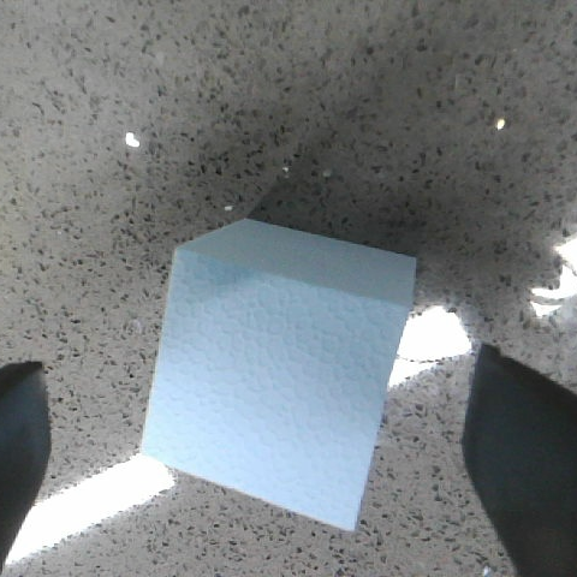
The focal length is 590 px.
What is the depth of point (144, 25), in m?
0.203
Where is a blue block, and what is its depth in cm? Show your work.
Location: (284, 321)
Endpoints: (161, 338), (384, 394)
Size in the image = √((384 - 161)² + (394 - 338)²) = 230 px
Actual size ≈ 5.7 cm
Distance from the camera = focal length · actual size / size in the image = 590 · 5.7 / 230 = 14.6 cm
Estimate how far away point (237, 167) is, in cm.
20.2
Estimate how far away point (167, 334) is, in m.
0.151
